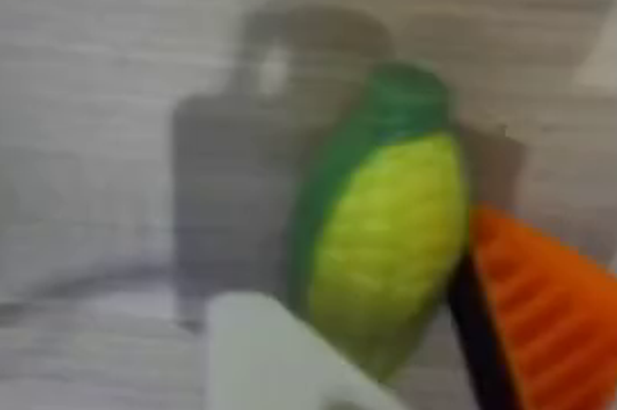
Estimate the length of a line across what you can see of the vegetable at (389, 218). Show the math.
True size ≈ 3.8 cm
Opposite edges: (307, 177), (462, 254)
Apparent size = √((462 - 307)² + (254 - 177)²) = 173 px
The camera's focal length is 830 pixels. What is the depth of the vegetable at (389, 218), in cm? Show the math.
Distance = focal length · true size / apparent size = 830 · 3.8 / 173 = 18.2 cm
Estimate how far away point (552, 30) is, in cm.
17.7
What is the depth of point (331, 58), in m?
0.179
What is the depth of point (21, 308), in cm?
21.0
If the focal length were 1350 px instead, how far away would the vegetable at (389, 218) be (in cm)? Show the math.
Distance = focal length · true size / apparent size = 1350 · 3.8 / 173 = 29.7 cm
